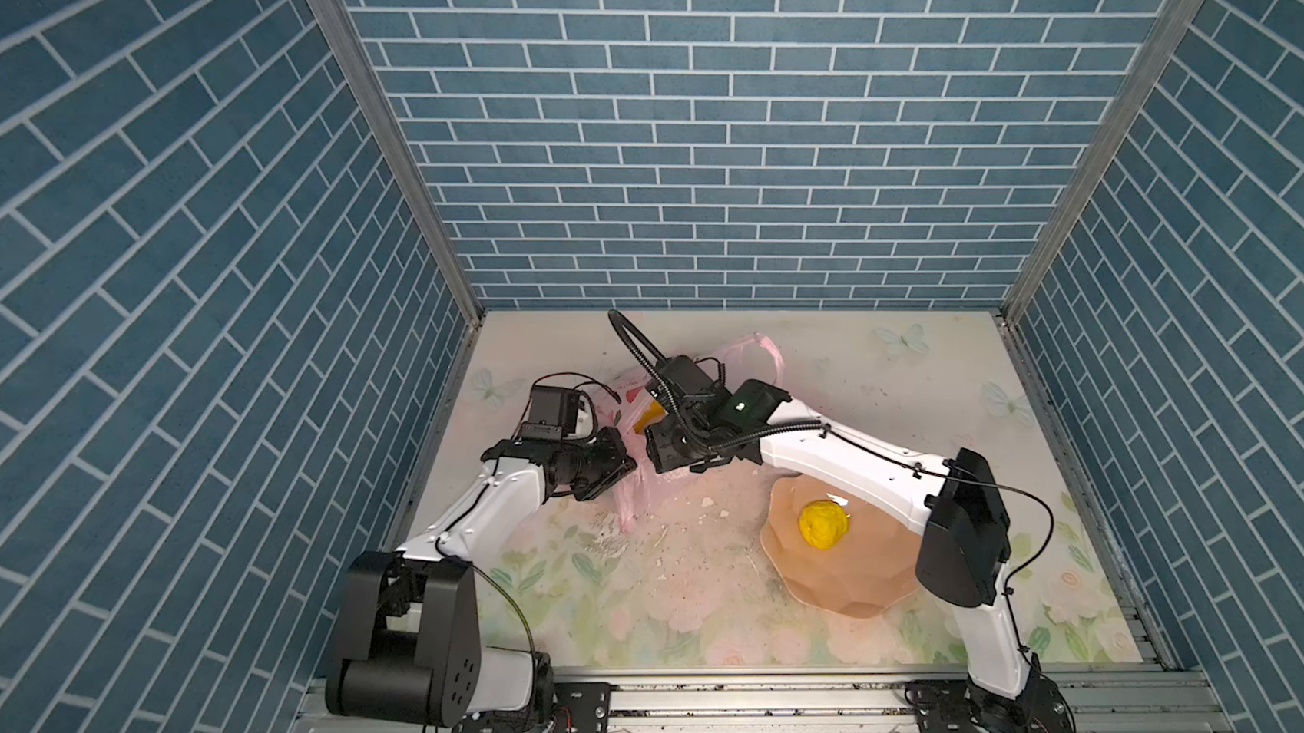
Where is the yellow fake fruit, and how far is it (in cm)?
(825, 523), 86.4 cm
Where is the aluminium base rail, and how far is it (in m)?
(790, 715), 0.766 m
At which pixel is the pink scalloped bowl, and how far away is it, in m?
(800, 564), 0.881 m
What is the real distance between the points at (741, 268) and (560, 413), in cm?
58.9
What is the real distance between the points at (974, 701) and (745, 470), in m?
0.460
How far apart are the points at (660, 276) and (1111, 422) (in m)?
0.878
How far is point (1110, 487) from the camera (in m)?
0.974
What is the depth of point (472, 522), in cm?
50.9
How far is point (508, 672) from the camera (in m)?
0.599
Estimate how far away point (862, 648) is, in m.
0.810
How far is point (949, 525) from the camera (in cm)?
47.8
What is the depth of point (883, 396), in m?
1.102
